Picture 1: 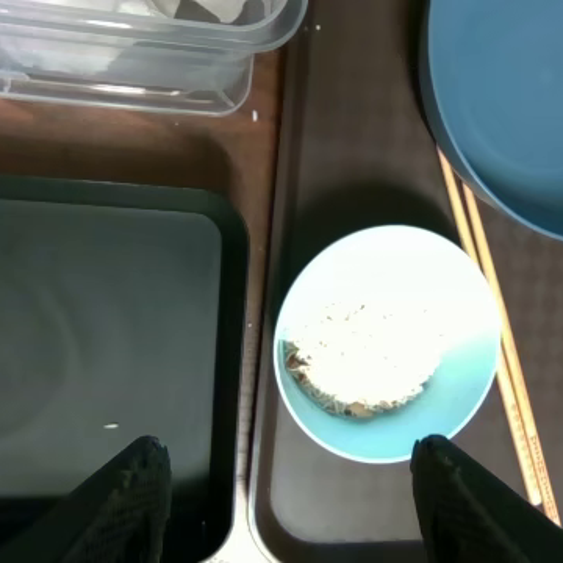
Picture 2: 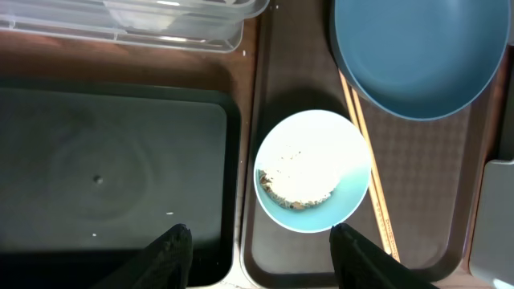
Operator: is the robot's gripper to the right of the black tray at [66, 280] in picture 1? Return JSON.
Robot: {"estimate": true}
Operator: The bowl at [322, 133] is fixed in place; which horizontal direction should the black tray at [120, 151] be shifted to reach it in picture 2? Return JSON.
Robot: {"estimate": "right"}
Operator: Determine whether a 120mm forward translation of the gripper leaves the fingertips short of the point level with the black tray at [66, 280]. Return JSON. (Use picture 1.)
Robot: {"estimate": true}
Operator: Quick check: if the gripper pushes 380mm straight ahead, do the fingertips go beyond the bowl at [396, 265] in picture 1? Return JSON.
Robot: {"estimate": true}
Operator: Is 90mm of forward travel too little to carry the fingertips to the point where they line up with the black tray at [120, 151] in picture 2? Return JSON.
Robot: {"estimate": true}
